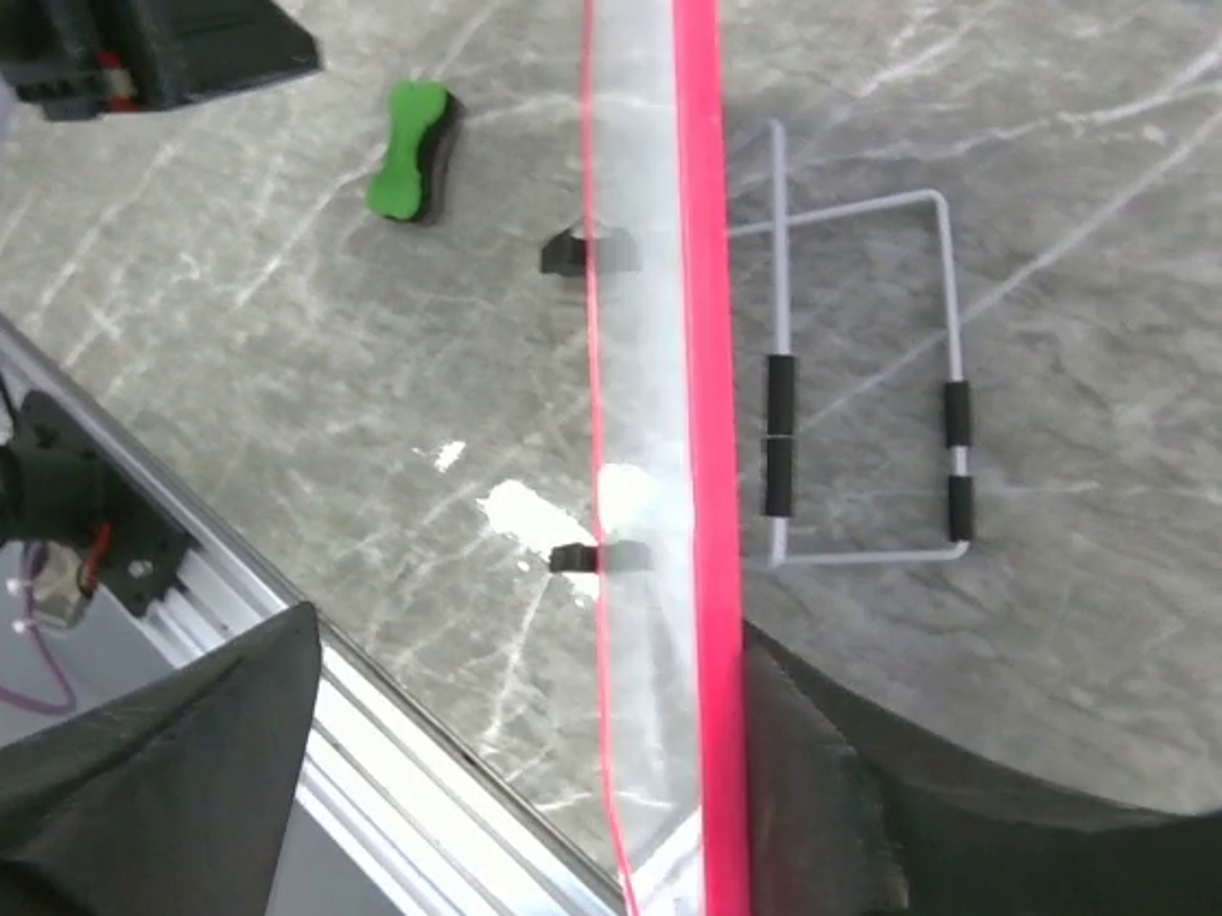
The width across the green eraser works out to 33 mm.
The estimate for the length of the green eraser is 74 mm.
Measured from the camera, the black grip seen at (x=956, y=392) is 346 mm away.
